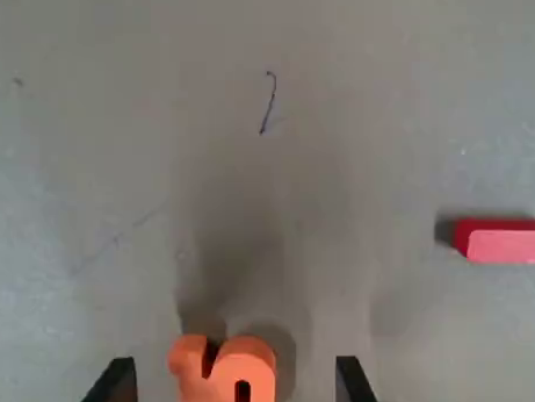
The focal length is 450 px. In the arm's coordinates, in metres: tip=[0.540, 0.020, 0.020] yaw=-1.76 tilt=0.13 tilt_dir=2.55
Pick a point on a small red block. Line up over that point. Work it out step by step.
Small red block: at (487, 242)
Where the gripper would land: (240, 359)
Offset right in the image ≈ 0.083 m
Offset up in the image ≈ 0.045 m
Image right, in the arm's axes = (cos(yaw), sin(yaw)) = (cos(-1.76), sin(-1.76)) = (-0.188, -0.982)
Image up, in the arm's axes = (-sin(yaw), cos(yaw)) = (0.982, -0.188)
Move = offset right × image right + offset up × image up = 0.083 × (-0.188, -0.982) + 0.045 × (0.982, -0.188) = (0.029, -0.090) m
Target = tip + move = (0.540, 0.020) + (0.029, -0.090) = (0.569, -0.070) m
Distance to move = √(0.029² + (-0.090)²) = 0.095 m
Already lined up (within 0.02 m)? 0.095 ≥ 0.02, so no
